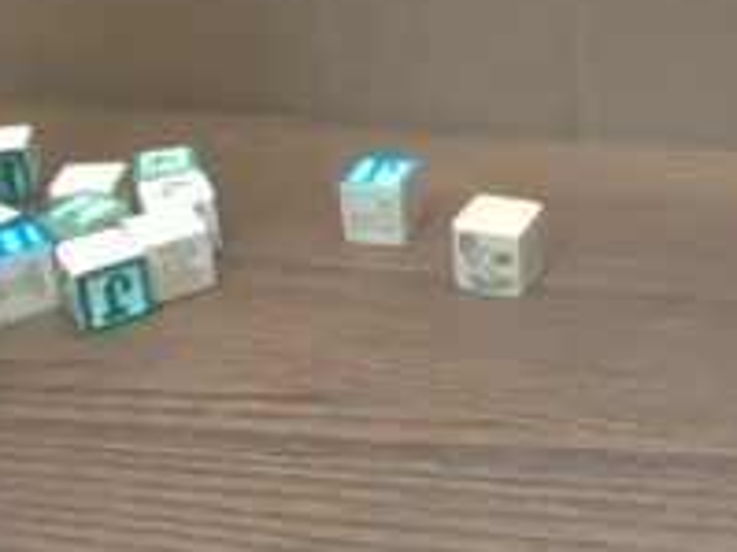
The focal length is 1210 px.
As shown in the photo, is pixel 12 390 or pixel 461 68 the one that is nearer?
pixel 12 390

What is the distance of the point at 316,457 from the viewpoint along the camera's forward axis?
0.423 meters

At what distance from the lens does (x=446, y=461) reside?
41.3 centimetres

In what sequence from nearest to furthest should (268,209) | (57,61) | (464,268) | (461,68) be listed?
(464,268), (268,209), (461,68), (57,61)

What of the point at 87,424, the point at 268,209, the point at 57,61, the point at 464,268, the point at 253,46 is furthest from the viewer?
the point at 57,61

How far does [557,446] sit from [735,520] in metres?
0.066

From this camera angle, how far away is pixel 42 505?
0.413 meters

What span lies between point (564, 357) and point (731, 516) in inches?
4.06

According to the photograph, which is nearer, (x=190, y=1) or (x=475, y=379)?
(x=475, y=379)

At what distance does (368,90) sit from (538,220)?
0.217m

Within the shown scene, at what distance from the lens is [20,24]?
30.10 inches

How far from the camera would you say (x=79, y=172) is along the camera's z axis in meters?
0.580

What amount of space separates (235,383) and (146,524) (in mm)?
81

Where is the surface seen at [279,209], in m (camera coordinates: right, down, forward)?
(-0.043, -0.034, 0.597)

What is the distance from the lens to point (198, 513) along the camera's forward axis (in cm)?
40.3

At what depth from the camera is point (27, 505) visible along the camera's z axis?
0.414 metres

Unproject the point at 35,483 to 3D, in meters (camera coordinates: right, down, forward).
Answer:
(-0.114, 0.071, 0.423)

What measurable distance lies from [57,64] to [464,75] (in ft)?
0.908

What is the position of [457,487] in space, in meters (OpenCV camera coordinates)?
(0.030, 0.069, 0.401)

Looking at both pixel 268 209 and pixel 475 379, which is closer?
pixel 475 379

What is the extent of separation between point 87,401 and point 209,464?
69 millimetres

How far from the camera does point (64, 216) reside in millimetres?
541

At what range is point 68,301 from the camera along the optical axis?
52.9cm
